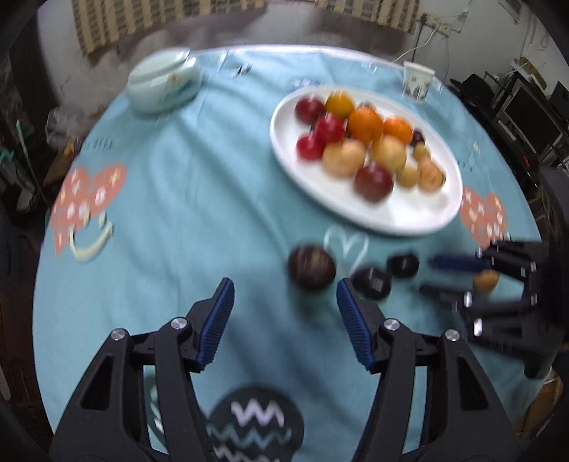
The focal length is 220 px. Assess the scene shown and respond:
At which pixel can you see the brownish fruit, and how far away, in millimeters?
(312,267), 169 millimeters

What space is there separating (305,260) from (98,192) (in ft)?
0.868

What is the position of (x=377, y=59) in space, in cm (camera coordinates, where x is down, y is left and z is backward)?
(-46.8, -26.2, -44.3)

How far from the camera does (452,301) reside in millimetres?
126

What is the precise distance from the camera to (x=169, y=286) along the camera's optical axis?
167 mm

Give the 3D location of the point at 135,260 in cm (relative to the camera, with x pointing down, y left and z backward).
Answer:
(3.4, 14.3, -17.3)

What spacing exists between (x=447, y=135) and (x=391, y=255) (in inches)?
12.35

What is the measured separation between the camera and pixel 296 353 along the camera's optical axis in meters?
0.152

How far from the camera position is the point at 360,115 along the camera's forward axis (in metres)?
0.211

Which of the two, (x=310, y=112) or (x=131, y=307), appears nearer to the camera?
(x=131, y=307)

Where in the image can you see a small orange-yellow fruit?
(486, 280)

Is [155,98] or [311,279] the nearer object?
[311,279]

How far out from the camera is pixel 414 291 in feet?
0.592

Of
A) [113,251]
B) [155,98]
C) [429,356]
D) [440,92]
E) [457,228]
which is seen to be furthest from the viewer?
[440,92]

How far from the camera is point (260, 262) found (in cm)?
18.7

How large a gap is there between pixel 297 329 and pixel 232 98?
326mm

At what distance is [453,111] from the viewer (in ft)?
1.189

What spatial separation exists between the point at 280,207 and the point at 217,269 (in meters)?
0.083

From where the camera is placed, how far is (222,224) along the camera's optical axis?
199 mm
